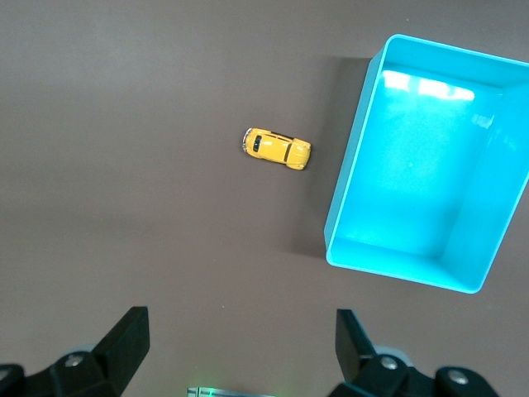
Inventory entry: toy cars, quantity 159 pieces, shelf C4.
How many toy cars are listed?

The entry lists 159 pieces.

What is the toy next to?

The toy car is next to the plastic bin.

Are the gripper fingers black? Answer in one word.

Yes

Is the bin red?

No, it's blue.

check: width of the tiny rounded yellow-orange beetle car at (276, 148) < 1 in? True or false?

False

